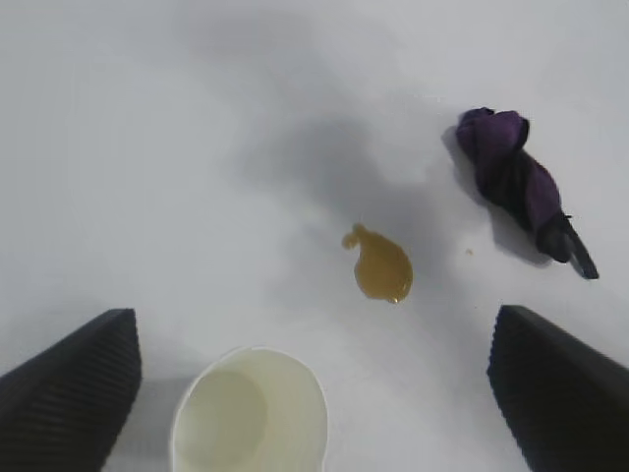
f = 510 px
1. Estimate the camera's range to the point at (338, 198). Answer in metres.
The point at (338, 198) sits about 0.352 m away.
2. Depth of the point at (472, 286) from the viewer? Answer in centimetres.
37.5 cm.
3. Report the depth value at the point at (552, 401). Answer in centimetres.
Estimated at 9.8 cm.
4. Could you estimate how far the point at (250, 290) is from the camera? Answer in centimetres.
Somewhere near 30.9 cm.
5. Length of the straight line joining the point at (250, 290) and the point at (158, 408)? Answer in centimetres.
Best guess: 8.1 cm.
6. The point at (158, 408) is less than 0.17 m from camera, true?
No
